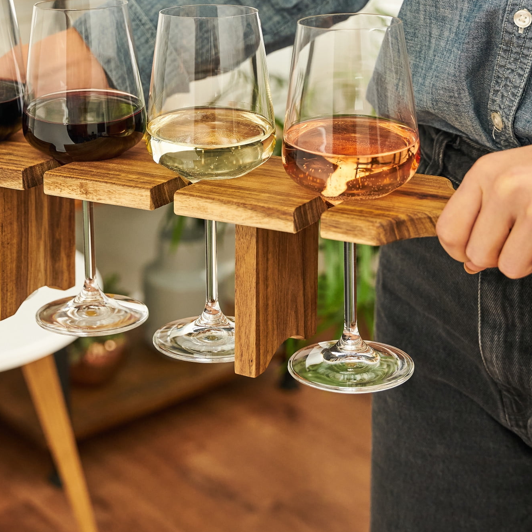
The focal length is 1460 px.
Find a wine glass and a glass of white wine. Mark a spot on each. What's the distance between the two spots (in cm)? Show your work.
Wine glass: pixel (350, 163), depth: about 86.1 cm
Glass of white wine: pixel (208, 135), depth: about 89.1 cm
Offset across the image: about 8.6 cm
Depth offset = 89.1 - 86.1 = 3.0 cm
Straight-line distance = sqrt(offset across the image^2 + depth offset^2) = sqrt(8.6^2 + 3.0^2) = 9.1 cm
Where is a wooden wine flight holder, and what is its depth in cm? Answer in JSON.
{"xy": [146, 184], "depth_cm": 90.1}
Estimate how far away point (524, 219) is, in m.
0.812
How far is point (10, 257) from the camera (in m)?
1.008
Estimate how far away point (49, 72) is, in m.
0.930
